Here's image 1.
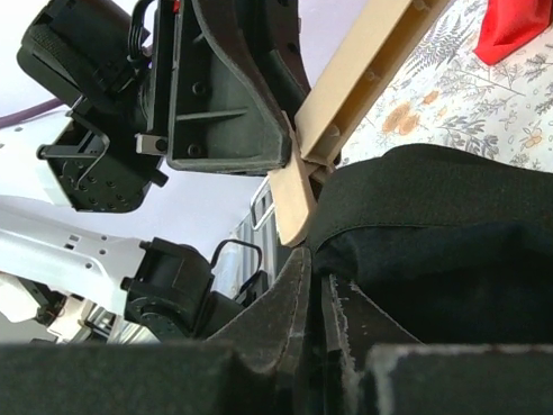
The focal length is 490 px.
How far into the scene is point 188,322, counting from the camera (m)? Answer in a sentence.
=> It's about 0.484 metres away.
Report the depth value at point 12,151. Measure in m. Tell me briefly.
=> Maybe 0.371 metres.
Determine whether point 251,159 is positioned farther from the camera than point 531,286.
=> Yes.
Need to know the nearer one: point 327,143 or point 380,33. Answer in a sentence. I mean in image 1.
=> That would be point 380,33.
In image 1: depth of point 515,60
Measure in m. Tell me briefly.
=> Close to 0.434 metres.
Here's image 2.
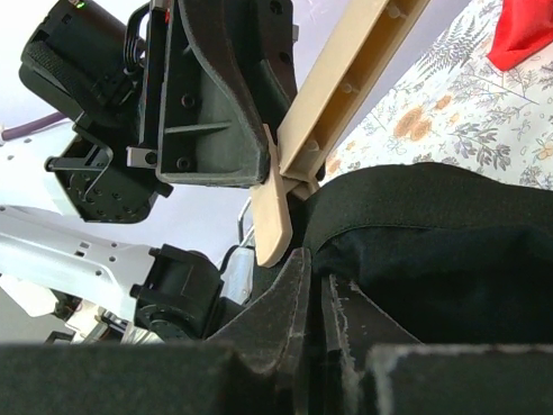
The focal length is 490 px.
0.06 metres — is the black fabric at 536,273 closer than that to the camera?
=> No.
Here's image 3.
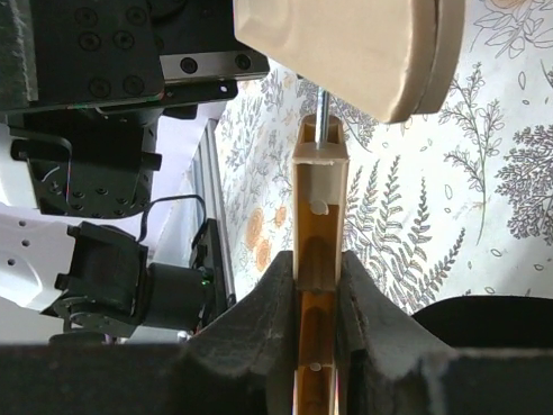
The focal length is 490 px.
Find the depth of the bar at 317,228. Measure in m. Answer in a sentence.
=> The camera is 0.105 metres from the bar at 317,228.
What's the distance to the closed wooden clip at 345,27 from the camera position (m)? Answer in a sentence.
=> It's 0.076 metres away.
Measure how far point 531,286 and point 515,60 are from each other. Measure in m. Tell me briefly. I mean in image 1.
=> Around 0.380 metres, point to point.
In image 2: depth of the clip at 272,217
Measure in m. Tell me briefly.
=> Close to 0.169 metres.
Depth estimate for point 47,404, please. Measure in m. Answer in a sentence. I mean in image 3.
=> It's about 0.033 metres away.
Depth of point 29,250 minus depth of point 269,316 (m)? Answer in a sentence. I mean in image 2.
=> Point 29,250 is farther by 0.378 metres.
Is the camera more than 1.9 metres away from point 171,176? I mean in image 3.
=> No.
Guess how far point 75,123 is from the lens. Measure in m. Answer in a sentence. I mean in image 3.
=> I'd say 0.269 metres.
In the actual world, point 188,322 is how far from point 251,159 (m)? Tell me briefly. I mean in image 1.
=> Looks like 0.322 metres.
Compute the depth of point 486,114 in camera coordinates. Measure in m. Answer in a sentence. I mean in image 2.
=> Point 486,114 sits about 0.441 metres away.
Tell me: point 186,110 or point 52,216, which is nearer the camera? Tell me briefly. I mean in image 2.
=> Point 186,110, it seems.
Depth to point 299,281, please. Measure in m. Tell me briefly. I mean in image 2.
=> Somewhere near 0.112 metres.
